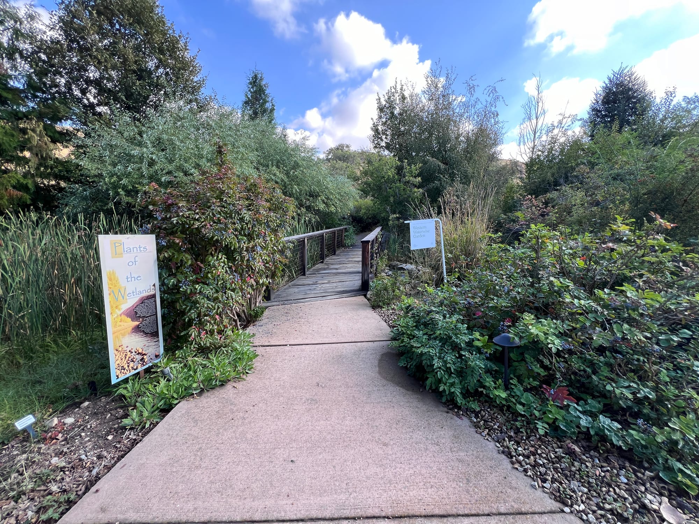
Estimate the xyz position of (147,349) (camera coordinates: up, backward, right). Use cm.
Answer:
(-76, -239, -175)

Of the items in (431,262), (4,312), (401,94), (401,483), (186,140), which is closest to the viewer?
(401,483)

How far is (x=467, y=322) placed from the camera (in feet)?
9.20

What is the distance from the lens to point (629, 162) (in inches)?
207

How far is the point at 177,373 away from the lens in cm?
247

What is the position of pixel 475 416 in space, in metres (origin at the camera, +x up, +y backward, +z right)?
(-1.19, -2.13, 0.97)

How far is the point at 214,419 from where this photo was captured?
2084mm

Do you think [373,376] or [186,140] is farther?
[186,140]

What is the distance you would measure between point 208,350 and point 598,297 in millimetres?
3624

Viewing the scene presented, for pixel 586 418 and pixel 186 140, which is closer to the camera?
pixel 586 418

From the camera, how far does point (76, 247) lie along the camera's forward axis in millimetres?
3572

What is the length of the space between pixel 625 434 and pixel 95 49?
14392mm

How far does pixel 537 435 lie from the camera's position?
1885 mm

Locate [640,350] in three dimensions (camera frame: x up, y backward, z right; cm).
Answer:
(-60, -188, 199)

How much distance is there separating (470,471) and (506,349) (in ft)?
2.91

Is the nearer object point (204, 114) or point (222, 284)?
point (222, 284)

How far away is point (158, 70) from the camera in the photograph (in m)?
10.1

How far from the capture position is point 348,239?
44.6 feet

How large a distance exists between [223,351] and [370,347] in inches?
62.6

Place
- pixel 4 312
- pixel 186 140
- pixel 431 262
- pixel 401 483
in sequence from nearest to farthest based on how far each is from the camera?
1. pixel 401 483
2. pixel 4 312
3. pixel 431 262
4. pixel 186 140

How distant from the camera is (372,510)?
1396mm

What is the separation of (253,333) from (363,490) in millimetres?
2362

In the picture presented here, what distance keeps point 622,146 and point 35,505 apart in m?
11.6
